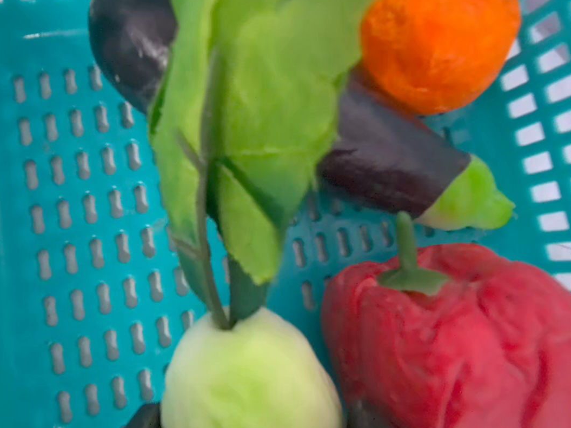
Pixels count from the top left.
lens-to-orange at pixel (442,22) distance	11.7cm.
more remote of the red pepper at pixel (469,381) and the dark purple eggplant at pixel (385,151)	The dark purple eggplant.
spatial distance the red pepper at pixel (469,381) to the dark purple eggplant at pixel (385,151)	6.4cm.
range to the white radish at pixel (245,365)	7.9cm.
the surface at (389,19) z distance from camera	12.0cm.
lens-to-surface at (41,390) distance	11.4cm.
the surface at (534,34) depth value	14.0cm.
